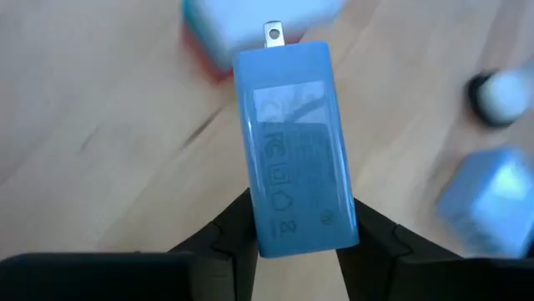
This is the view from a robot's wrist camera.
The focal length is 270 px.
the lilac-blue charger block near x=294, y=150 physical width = 28 mm.
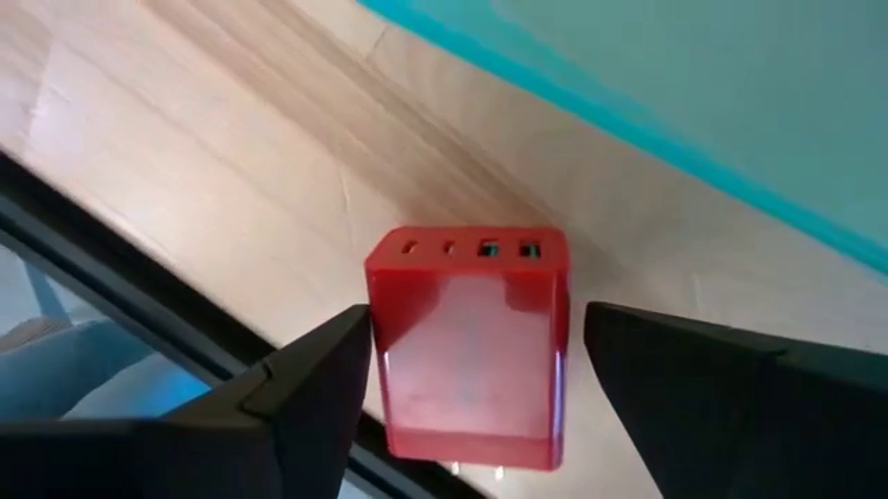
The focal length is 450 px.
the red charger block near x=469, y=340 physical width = 43 mm.
